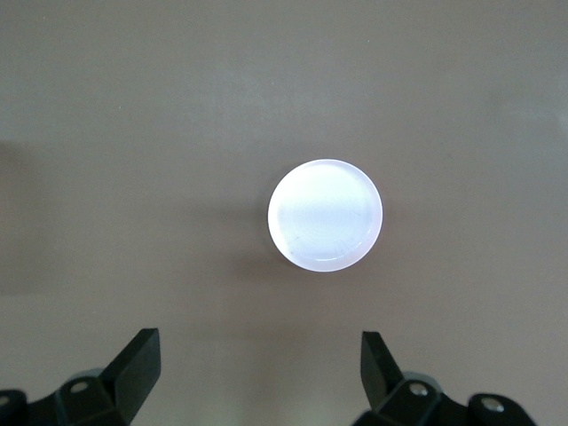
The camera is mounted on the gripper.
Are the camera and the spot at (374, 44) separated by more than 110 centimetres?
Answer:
No.
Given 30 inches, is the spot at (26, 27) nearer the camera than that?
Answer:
Yes.
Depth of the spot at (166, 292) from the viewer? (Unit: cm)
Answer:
59.1 centimetres.
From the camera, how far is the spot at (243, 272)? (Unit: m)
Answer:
Roughly 0.588 metres from the viewpoint.
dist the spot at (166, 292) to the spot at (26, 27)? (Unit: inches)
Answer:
Just about 18.1 inches.
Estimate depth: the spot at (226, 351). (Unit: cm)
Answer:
It's about 61.3 centimetres away.
